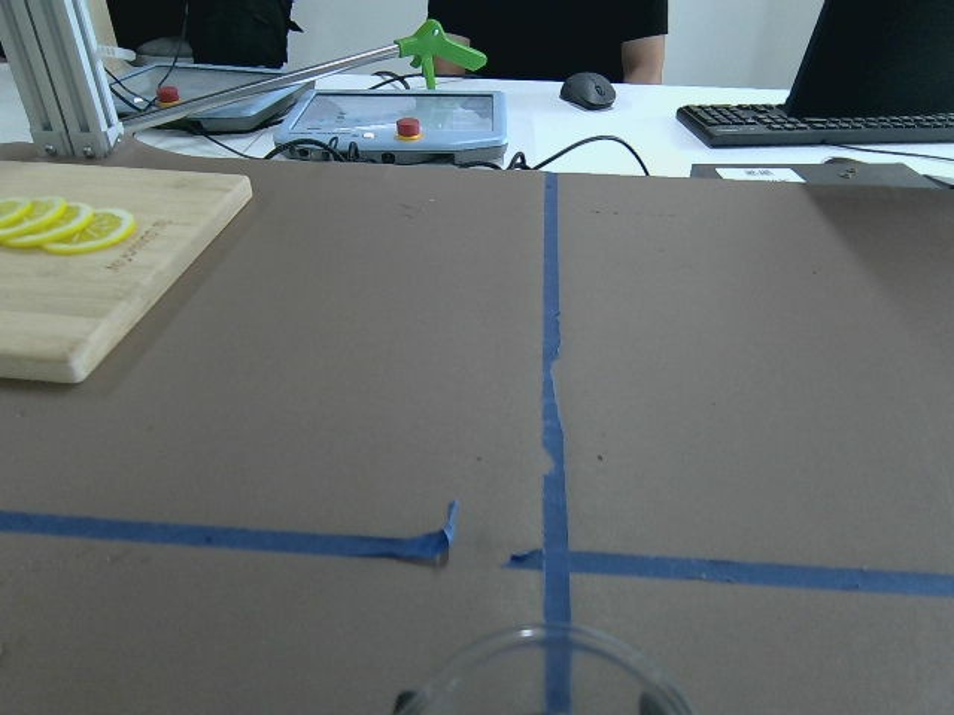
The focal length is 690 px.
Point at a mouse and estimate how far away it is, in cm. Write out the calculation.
Pixel: (588, 90)
Opposite edges: (561, 90), (614, 90)
Size in pixels = 614 - 561 = 53 px
Physical size ≈ 8.5 cm
Distance = focal length × physical size / size in pixels = 690 × 8.5 / 53 = 110.7 cm
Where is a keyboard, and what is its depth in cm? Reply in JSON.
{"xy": [723, 125], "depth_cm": 96.9}
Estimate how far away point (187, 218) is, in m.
0.466
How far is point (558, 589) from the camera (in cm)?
25.7
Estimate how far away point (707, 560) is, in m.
0.268
